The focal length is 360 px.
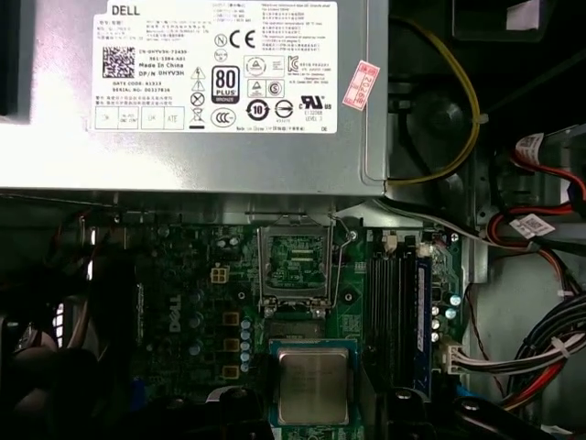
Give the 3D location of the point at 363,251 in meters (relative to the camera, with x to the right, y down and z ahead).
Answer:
(0.050, 0.019, 0.255)

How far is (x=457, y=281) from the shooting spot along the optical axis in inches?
10.10

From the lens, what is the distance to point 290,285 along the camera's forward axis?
253mm

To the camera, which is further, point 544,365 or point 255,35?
point 544,365

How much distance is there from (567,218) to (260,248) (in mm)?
179

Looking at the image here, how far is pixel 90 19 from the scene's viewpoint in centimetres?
11.4

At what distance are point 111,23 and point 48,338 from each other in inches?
4.77

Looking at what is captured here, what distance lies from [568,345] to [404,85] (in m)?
0.195

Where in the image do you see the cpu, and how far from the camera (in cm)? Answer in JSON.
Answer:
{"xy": [313, 386], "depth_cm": 14.9}

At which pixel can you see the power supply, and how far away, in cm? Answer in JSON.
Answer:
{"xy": [230, 165], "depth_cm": 11.4}

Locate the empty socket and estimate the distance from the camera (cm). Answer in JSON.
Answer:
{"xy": [295, 266], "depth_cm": 25.5}

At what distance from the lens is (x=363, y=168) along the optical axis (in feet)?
0.375

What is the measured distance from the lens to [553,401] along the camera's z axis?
0.275m

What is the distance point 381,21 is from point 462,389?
0.220 m

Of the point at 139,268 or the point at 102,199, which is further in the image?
the point at 139,268

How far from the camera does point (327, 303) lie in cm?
25.1

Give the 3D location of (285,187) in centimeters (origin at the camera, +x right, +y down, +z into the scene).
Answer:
(-0.2, -1.2, 11.4)

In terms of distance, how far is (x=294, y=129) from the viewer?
114 mm

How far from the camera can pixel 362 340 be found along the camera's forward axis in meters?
0.253

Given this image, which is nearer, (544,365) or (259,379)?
(259,379)
